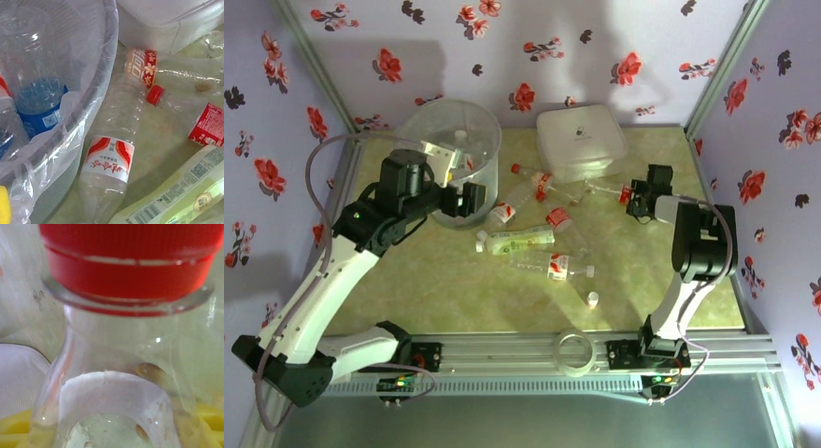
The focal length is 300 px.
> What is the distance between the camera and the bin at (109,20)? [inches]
Approx. 7.5 in.
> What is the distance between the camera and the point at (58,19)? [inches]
Approx. 10.4 in.
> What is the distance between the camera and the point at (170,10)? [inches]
Approx. 18.2 in.
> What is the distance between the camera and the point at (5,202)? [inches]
Approx. 3.7 in.
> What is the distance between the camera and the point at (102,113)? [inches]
Approx. 16.1 in.
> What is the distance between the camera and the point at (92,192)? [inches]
Approx. 14.1 in.
